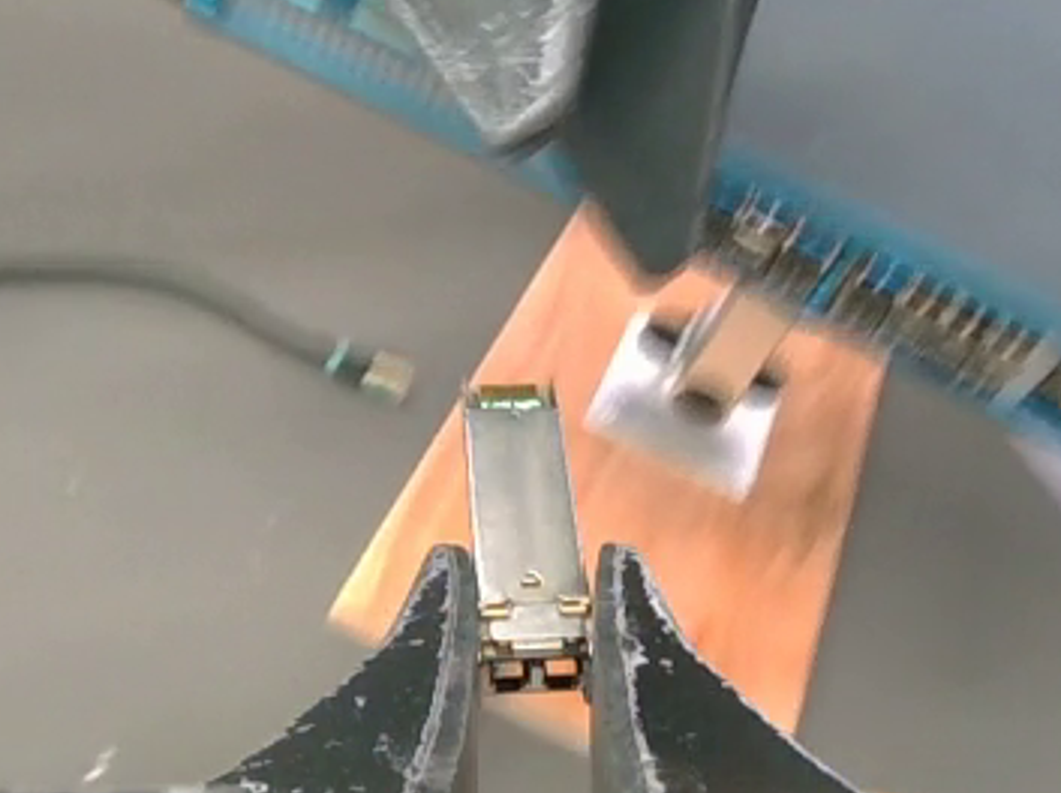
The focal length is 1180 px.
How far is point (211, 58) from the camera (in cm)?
76.6
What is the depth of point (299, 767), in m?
0.08
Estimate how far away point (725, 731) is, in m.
0.09
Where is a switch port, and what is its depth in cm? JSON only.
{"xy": [939, 325], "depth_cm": 34.2}
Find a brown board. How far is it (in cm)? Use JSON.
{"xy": [728, 560], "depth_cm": 62.1}
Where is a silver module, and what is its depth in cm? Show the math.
Position in the image: (515, 485)
Edges: (472, 543), (574, 535)
Span in pixels = √((574 - 472)² + (543 - 535)²) = 102 px
True span ≈ 1.3 cm
Distance from the camera = focal length × true span / span in pixels = 1180 × 1.3 / 102 = 15.0 cm
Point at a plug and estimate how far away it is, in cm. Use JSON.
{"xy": [371, 373], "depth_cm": 63.5}
